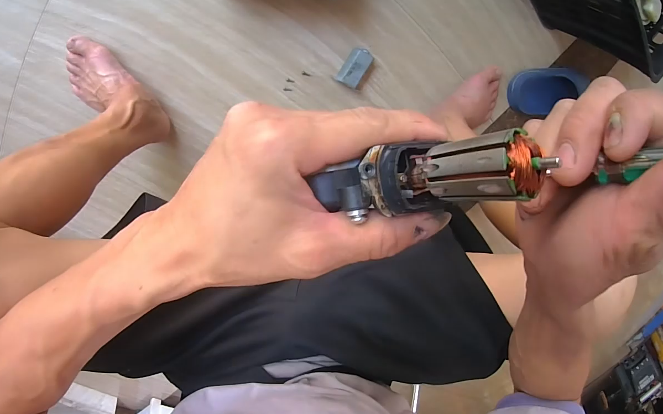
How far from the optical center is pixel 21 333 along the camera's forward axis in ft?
0.419

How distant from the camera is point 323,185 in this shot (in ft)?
0.496

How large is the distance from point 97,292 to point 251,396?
21.2 centimetres

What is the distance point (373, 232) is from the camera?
0.148m

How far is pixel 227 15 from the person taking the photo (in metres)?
0.443

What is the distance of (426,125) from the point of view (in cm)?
15.0

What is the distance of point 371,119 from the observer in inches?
5.40

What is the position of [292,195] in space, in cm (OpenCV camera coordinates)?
(-1.5, -0.5, 13.4)

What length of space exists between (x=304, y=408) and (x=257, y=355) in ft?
0.266

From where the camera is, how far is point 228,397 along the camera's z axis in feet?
0.914

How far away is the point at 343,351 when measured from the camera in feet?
1.173

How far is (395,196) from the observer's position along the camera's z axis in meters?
0.141

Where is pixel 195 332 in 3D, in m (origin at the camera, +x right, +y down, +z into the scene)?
(-0.143, 0.132, 0.322)

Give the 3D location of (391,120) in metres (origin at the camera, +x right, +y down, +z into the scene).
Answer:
(0.026, -0.038, 0.142)

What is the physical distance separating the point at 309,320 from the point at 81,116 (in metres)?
0.510
